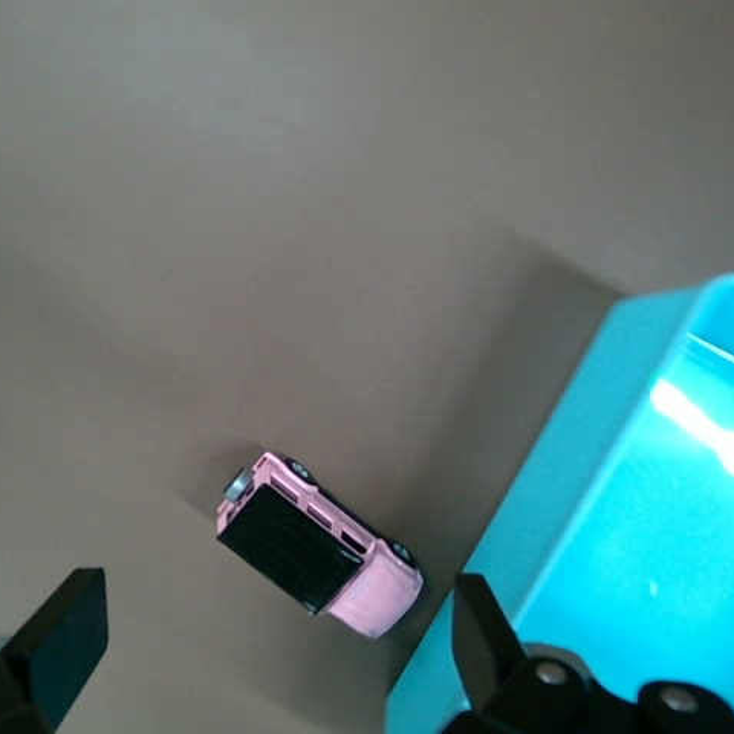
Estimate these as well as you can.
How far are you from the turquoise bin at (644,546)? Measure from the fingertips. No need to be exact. 28 cm from the fingertips.
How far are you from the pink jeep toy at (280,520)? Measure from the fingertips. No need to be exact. 15 cm from the fingertips.
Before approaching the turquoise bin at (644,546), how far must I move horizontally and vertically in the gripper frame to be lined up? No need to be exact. It's 20 cm right and 7 cm down in the gripper's frame.
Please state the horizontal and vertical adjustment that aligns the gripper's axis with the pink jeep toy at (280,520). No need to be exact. The in-plane displacement from the gripper axis to the pink jeep toy at (280,520) amounts to 1 cm left and 4 cm down.
